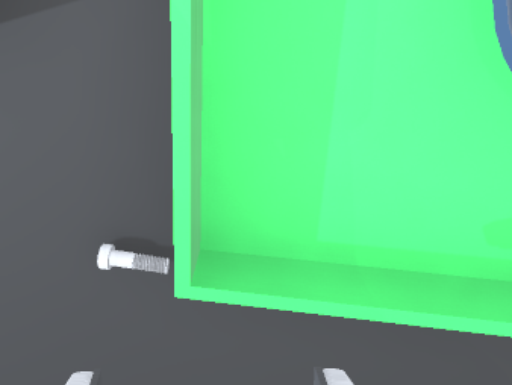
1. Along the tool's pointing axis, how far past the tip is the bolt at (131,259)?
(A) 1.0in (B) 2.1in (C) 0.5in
B
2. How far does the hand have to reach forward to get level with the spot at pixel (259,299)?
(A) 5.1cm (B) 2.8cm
B
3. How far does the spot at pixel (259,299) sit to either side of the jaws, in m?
right by 0.017m
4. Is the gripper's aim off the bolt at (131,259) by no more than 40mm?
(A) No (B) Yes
B
